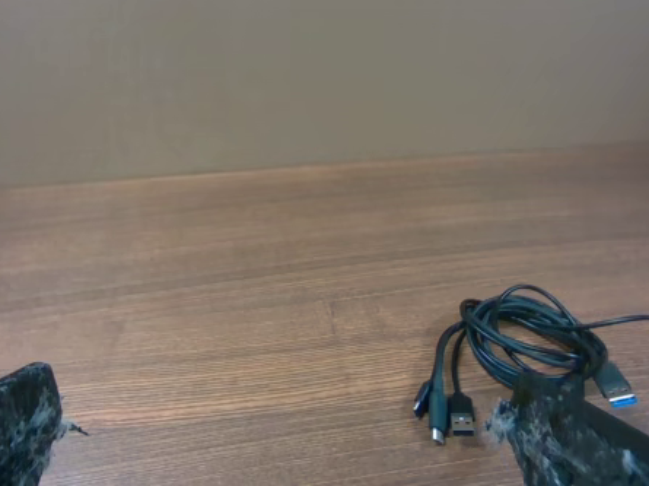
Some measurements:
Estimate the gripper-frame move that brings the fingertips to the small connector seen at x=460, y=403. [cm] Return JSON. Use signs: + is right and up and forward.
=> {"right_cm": 10.2, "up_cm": -14.9, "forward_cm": 13.7}
